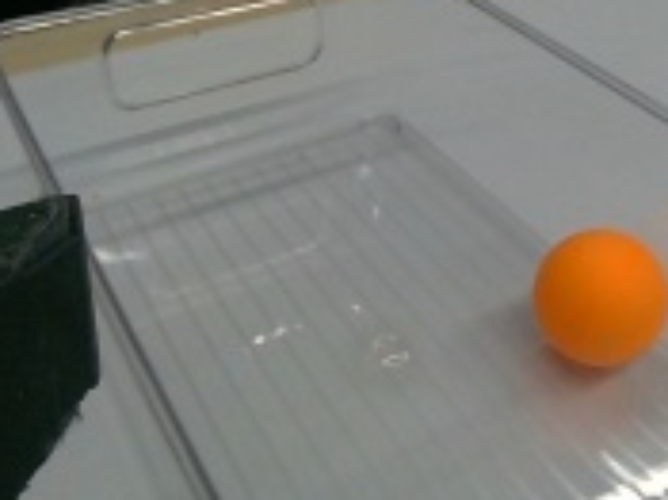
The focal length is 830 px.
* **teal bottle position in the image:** Teal bottle not found
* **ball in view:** True
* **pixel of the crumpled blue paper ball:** Can't see any crumpled blue paper ball
